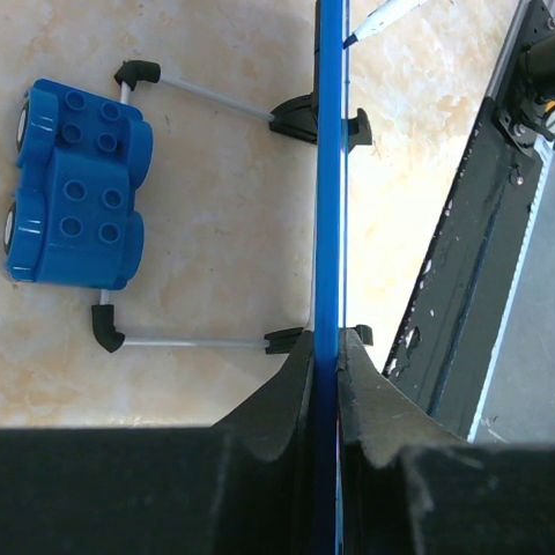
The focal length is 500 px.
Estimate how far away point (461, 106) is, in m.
0.481
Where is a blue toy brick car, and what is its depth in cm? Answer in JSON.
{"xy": [73, 230], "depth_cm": 21.7}
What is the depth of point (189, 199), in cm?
29.3
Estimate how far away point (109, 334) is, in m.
0.253
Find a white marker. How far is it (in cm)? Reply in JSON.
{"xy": [372, 22], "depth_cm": 20.6}
